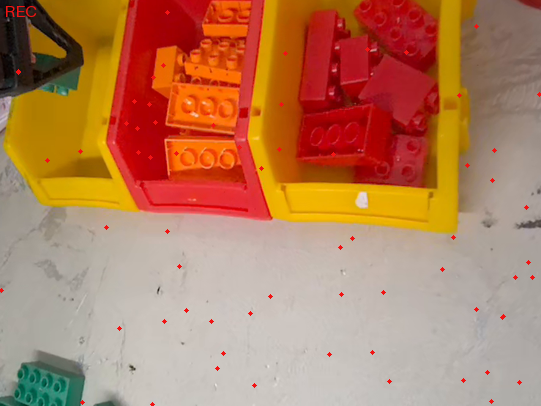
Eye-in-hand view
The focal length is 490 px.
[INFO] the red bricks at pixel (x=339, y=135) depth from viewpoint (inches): 13.1
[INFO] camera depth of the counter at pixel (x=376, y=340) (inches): 13.2
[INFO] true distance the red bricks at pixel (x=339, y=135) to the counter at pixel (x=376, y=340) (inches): 5.1
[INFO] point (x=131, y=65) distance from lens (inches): 14.7
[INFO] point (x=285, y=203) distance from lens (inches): 13.1
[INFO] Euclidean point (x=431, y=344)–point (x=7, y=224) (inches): 17.1
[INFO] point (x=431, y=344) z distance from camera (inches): 12.6
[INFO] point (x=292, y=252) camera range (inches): 14.6
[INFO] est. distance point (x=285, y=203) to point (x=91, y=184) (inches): 7.2
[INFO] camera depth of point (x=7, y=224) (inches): 20.2
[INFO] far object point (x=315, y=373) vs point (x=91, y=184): point (x=91, y=184)
